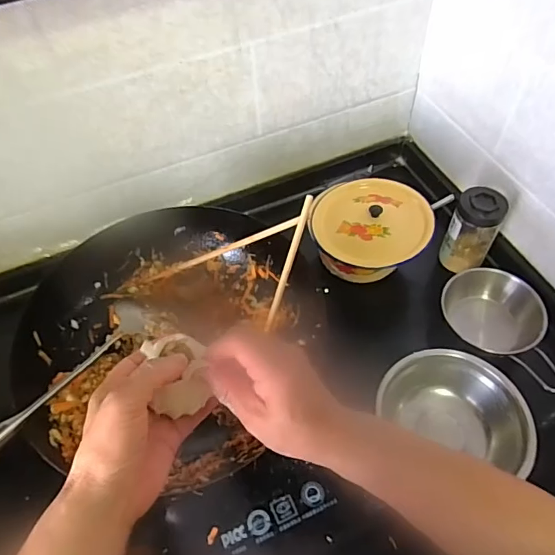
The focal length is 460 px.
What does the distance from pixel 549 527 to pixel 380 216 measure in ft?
1.44

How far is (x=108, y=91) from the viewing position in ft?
1.86

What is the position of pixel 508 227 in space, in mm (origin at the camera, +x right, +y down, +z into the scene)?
(339, -74, 680)

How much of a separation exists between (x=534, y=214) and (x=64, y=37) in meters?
0.62

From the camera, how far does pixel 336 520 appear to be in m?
0.52

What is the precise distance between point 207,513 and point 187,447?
0.09m

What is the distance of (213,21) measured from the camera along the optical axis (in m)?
0.56

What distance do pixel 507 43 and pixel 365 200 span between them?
0.855 ft

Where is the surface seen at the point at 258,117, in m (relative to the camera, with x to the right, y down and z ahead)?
(-0.028, -0.236, 0.686)

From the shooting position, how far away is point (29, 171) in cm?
60.1

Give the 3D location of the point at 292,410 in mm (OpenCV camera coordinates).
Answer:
(10, 90, 315)

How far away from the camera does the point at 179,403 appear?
33.8cm

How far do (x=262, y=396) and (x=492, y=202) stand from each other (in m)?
0.47

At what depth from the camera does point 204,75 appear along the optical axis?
0.60 m

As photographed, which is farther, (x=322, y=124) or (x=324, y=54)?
(x=322, y=124)

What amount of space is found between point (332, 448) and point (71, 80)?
19.52 inches

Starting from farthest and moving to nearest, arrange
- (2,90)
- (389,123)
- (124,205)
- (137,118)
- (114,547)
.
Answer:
1. (389,123)
2. (124,205)
3. (137,118)
4. (2,90)
5. (114,547)

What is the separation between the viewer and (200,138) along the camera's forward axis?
674 millimetres

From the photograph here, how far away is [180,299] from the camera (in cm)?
59.7

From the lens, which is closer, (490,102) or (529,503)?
(529,503)

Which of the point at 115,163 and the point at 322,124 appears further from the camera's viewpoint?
the point at 322,124

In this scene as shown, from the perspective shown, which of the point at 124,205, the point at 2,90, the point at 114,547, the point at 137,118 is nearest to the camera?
the point at 114,547

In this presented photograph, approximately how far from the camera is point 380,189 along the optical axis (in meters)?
0.67
